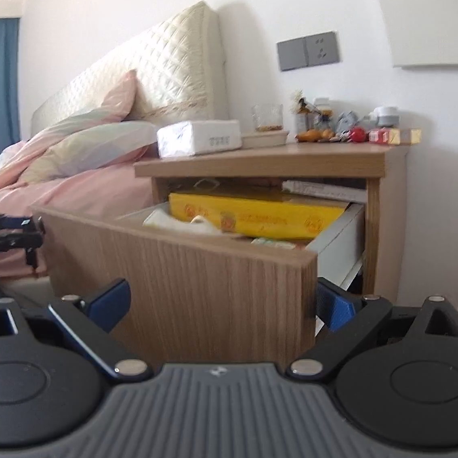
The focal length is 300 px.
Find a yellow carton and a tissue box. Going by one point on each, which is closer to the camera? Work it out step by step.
Yellow carton: pixel (278, 215), depth ≈ 38.3 cm
Tissue box: pixel (184, 138), depth ≈ 49.1 cm
Depths: 38.3 < 49.1
Closer to the camera: yellow carton
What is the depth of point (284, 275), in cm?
11.1
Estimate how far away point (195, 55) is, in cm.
80.5
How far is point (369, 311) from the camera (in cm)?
7.8
